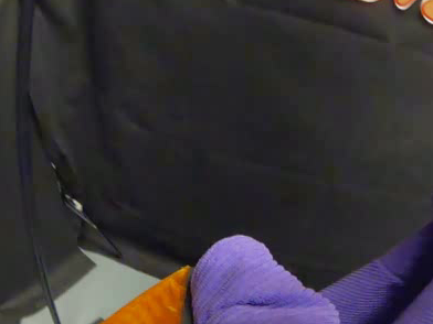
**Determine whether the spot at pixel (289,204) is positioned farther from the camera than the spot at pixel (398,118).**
Yes

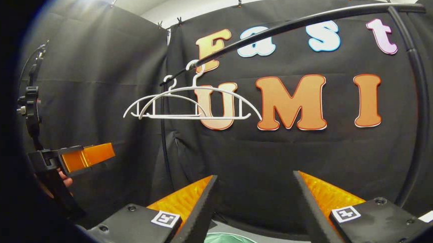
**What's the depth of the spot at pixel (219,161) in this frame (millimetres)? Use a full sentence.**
Along the camera's viewing axis, the spot at pixel (219,161) is 1090 millimeters out.

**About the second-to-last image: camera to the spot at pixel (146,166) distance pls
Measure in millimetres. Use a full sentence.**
From where the picture was taken, the spot at pixel (146,166) is about 825 millimeters away.

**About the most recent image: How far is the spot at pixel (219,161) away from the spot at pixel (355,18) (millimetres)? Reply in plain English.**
Straight-line distance, the spot at pixel (219,161) to the spot at pixel (355,18): 1379 millimeters.

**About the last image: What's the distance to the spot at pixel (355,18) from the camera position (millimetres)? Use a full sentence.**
Relative to the camera, the spot at pixel (355,18) sits at a depth of 465 millimeters.

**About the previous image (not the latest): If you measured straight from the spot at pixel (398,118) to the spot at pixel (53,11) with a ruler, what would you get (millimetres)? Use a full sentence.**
distance from the spot at pixel (398,118) to the spot at pixel (53,11) is roughly 764 millimeters

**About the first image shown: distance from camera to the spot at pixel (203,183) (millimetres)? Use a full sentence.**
Seen from the camera, the spot at pixel (203,183) lies at a depth of 812 millimeters.

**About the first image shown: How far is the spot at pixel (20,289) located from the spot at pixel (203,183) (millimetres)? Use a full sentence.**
Going straight from the spot at pixel (20,289) to the spot at pixel (203,183) covers 639 millimeters.

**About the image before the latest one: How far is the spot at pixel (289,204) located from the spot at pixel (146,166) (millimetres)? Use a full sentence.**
The real-world distance between the spot at pixel (289,204) and the spot at pixel (146,166) is approximately 346 millimeters.

